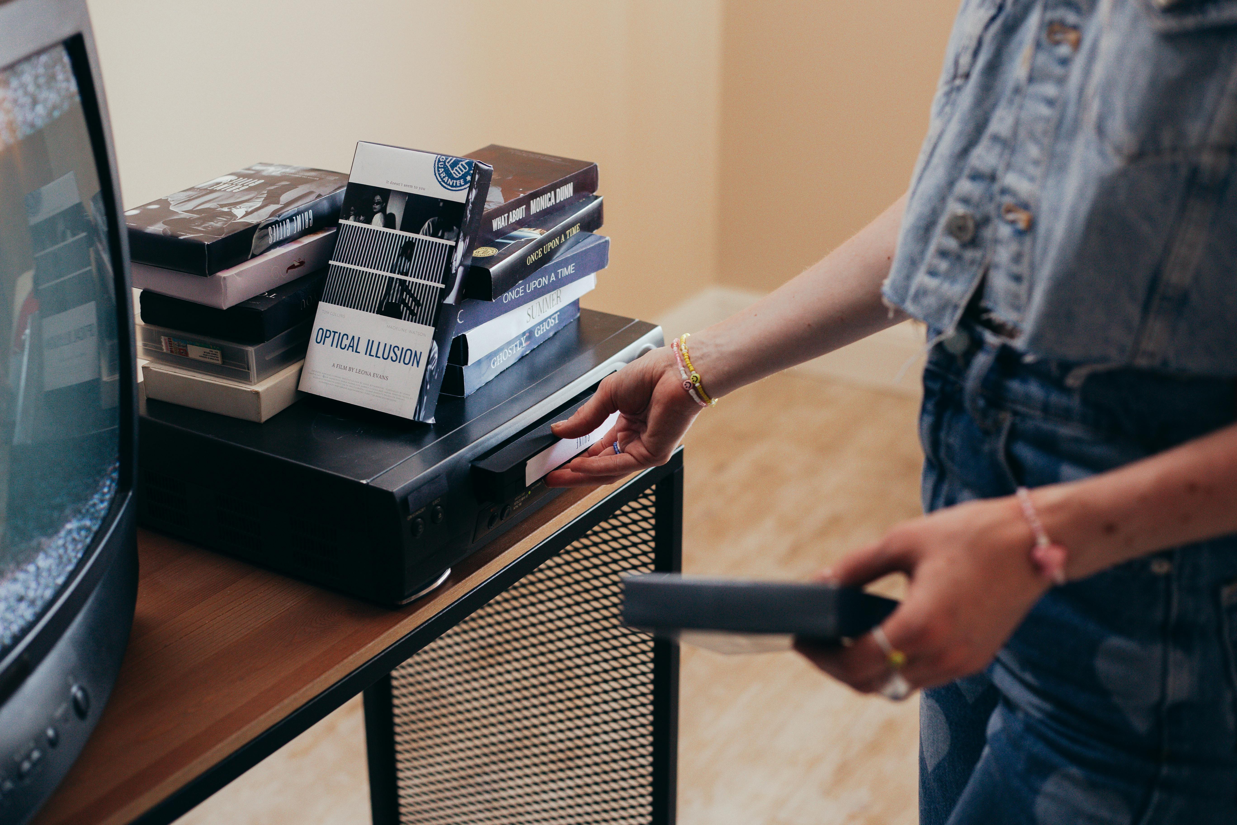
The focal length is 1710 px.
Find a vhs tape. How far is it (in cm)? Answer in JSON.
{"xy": [395, 278], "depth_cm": 120.5}
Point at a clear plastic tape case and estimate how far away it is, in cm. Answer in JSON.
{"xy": [223, 352], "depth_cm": 120.4}
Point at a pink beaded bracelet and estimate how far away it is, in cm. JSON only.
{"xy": [1043, 544], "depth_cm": 89.6}
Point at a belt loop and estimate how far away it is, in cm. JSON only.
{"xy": [977, 381], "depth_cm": 98.3}
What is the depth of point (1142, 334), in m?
0.91
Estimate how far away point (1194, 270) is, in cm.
89.6
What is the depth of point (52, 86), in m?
0.98
